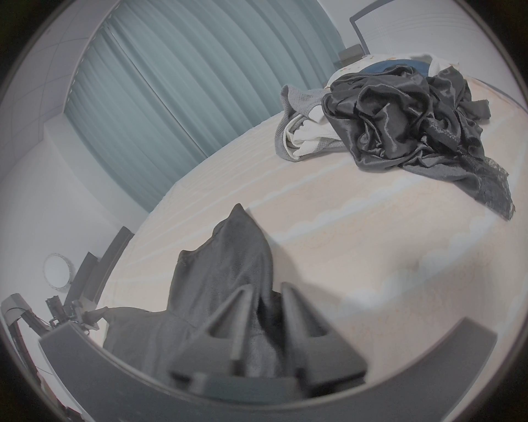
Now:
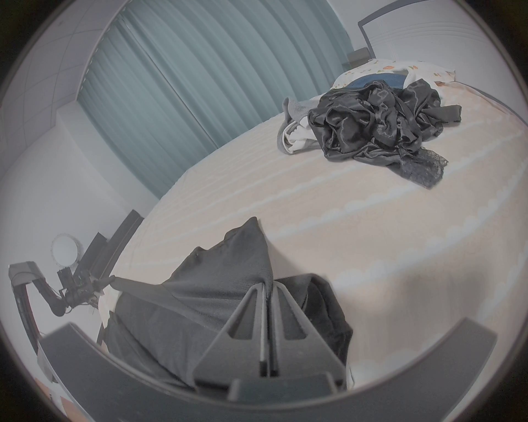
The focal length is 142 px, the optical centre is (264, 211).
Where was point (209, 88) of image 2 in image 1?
[196, 95]
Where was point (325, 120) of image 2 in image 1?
[355, 107]
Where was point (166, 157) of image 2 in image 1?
[154, 169]
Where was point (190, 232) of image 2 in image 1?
[165, 276]
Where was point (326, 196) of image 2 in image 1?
[380, 240]
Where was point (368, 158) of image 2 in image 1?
[423, 168]
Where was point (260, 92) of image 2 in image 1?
[249, 97]
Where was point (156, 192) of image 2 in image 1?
[146, 206]
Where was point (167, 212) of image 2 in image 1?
[149, 235]
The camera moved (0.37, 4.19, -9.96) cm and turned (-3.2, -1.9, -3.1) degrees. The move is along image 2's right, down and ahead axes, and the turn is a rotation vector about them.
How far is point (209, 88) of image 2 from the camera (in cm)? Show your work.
In image 1: (196, 95)
Lens distortion: too large to triangulate
Depth by eye ≈ 110.3 cm
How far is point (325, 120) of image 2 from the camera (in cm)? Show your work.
In image 1: (355, 107)
Lens distortion: too large to triangulate
Depth by eye ≈ 20.6 cm
